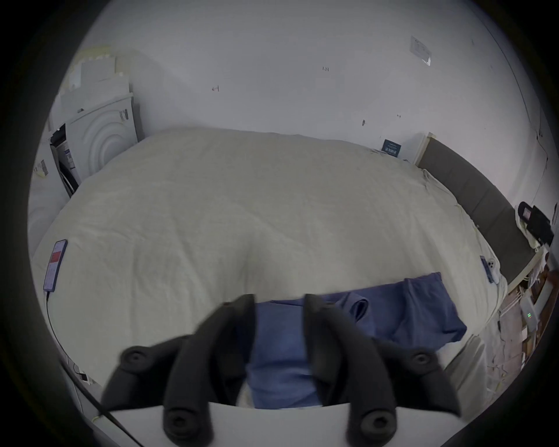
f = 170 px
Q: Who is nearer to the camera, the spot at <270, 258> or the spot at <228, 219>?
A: the spot at <270, 258>
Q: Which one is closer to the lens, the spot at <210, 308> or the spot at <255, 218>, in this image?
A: the spot at <210, 308>
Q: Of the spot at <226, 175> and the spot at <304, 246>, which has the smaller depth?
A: the spot at <304, 246>
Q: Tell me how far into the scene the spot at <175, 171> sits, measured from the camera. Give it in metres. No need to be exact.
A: 0.45 metres
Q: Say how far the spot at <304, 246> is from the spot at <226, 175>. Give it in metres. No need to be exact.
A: 0.31 metres
